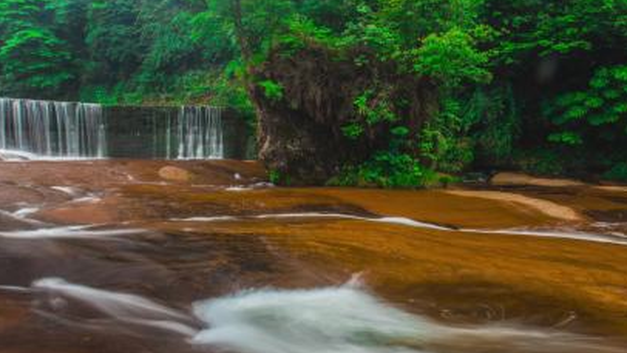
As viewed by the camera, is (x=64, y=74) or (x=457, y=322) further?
(x=64, y=74)

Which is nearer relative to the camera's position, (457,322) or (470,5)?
(457,322)

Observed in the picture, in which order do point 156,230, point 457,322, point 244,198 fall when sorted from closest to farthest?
point 457,322 → point 156,230 → point 244,198

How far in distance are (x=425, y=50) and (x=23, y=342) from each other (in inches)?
383

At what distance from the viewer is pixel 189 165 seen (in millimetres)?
12936

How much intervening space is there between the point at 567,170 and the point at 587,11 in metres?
4.53

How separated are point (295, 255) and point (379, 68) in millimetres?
7481

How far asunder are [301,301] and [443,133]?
10.3 metres

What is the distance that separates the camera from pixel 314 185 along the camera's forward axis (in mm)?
11818

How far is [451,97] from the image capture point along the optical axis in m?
15.6

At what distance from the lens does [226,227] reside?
617 centimetres

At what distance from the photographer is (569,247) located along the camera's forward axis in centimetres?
535

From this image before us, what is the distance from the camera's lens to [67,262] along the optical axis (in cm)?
455

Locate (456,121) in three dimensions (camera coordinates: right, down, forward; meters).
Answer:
(3.92, -1.50, 14.12)

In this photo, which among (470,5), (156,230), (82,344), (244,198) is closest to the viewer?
(82,344)

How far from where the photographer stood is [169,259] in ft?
15.6

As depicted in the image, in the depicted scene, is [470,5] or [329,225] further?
[470,5]

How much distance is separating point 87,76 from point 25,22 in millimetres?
3981

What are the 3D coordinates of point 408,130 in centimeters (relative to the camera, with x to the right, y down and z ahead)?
(215, -103, 1163)

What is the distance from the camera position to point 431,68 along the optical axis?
11.2m

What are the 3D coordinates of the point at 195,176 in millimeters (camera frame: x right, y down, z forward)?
(-2759, 18, 12120)

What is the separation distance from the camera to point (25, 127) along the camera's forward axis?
621 inches

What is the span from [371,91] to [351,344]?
28.3ft
